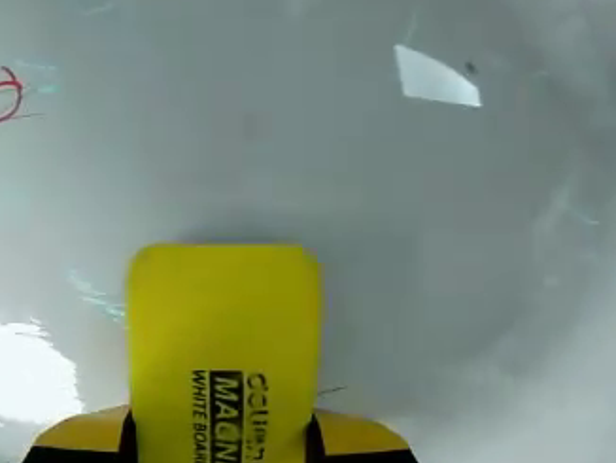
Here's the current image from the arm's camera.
Does pixel 127,252 sit beyond the 70 millimetres mark from the camera? Return JSON.
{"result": true}
How far apart, point to point, are pixel 199,102 and pixel 477,85 (millimeters)? Return JSON.
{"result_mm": 112}
From pixel 127,252, how far is pixel 429,101 (millimeters)? Return JSON.
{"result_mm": 121}
Is pixel 36,288 farther from the camera than pixel 429,101, or is it the other way around? Return JSON.
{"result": "pixel 429,101"}
